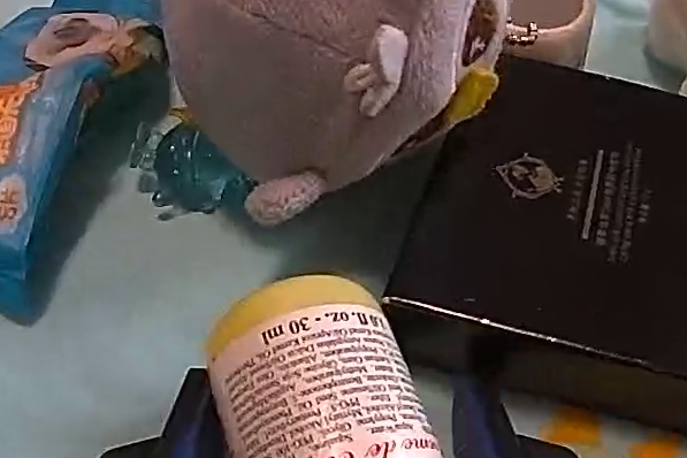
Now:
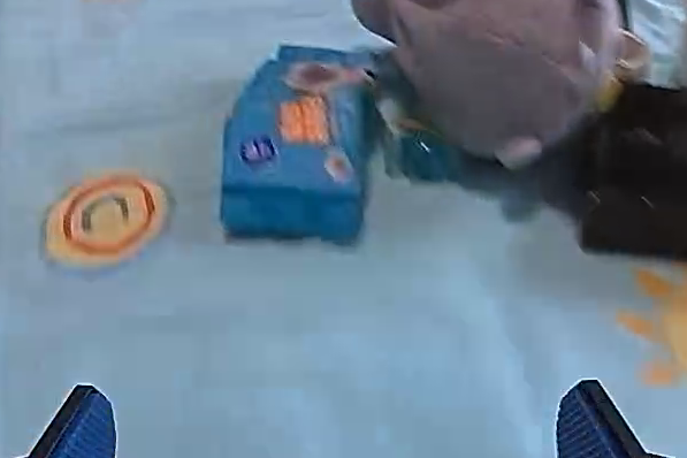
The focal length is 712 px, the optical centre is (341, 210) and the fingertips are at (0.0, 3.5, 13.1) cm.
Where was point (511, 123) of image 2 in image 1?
[269, 146]
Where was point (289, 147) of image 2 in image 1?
out of view
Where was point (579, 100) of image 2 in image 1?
[385, 113]
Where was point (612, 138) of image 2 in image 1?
[473, 172]
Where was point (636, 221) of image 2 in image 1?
[461, 335]
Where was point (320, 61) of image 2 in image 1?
[90, 11]
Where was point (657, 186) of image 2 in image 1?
[520, 275]
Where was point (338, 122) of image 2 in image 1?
[33, 128]
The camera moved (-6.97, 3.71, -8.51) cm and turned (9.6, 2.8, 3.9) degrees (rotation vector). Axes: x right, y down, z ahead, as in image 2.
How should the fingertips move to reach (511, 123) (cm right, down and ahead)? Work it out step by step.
Same point in image 1: (269, 146)
Lens distortion: small
Without the rotation = (269, 146) rotated by (-9.6, -2.8, -3.9) degrees = (233, 272)
Shift in x = 233 - 511 = -278 px
Pixels from centre = 233 - 341 = -108 px
Depth = (focal length × move right - pixels from centre × move ahead) / shift = (712 × (-6.97) - (-108) × (-8.51)) / (-278) = (-4962.64 - 919.08) / (-278) = -5881.72 / (-278) = 21.2 cm
Right of the camera ≈ 5.2 cm
Down from the camera ≈ -2.7 cm
From the fingertips = (right, down, depth) - fingertips = (5.2, -2.7, 21.2) - (0.0, 3.5, 13.1) = (5.2, -6.2, 8.1) cm
Between the fingers? no
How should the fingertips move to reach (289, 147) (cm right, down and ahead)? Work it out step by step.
Same point in image 1: out of view, so can't triangulate
Estimated depth ≈ 21.2 cm
Right of the camera = (x - centre x) × depth / focal length = (289 - 341) × 21.2 / 712 = -1.5 cm
Down from the camera = (y - centre y) × depth / focal length = (147 - 210) × 21.2 / 712 = -1.9 cm
From the fingertips = (right, down, depth) - fingertips = (-1.5, -1.9, 21.2) - (0.0, 3.5, 13.1) = (-1.5, -5.4, 8.1) cm
Between the fingers? no
